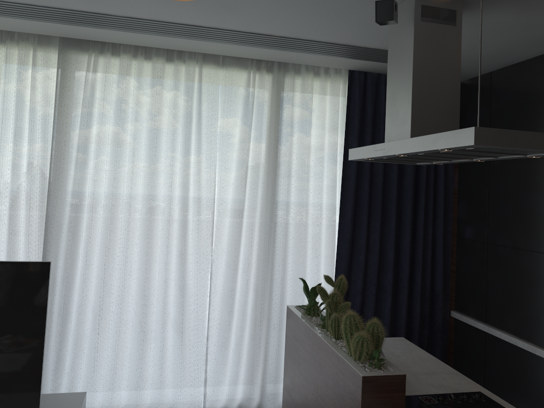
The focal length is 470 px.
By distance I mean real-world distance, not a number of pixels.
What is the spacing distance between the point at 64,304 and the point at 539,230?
9.94ft

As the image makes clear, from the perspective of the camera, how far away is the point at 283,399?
2.78 m

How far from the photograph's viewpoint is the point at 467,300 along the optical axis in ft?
11.8

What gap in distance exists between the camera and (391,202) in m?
3.63

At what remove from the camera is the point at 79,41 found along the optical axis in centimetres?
313

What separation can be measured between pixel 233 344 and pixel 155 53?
6.98 ft

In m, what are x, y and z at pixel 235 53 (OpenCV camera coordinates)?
(-0.26, -1.04, 3.23)

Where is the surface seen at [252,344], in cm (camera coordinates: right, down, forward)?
(-14, 100, 350)

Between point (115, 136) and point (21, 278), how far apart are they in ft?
4.89

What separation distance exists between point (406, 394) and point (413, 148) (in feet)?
3.55

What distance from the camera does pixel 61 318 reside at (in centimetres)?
315

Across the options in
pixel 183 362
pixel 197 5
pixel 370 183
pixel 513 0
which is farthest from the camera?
pixel 370 183

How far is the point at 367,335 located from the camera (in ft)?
6.35

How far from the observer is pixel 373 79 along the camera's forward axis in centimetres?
356

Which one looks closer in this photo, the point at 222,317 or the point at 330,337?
the point at 330,337

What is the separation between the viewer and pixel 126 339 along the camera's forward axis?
3313 mm

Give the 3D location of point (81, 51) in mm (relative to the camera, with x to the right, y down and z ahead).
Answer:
(-1295, -1037, 3144)

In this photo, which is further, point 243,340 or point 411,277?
point 411,277

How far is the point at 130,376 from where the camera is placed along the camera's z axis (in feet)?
10.9

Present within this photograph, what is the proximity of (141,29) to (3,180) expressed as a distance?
4.46 feet

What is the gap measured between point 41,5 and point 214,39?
985mm

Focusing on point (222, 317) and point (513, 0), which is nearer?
point (513, 0)

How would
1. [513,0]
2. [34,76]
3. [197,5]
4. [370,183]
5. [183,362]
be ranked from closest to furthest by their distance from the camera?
1. [513,0]
2. [197,5]
3. [34,76]
4. [183,362]
5. [370,183]
